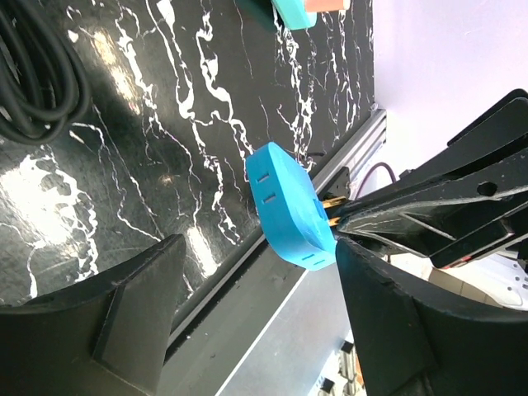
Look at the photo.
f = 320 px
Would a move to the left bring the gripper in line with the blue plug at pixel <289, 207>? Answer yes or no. no
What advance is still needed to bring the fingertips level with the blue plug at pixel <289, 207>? 10 mm
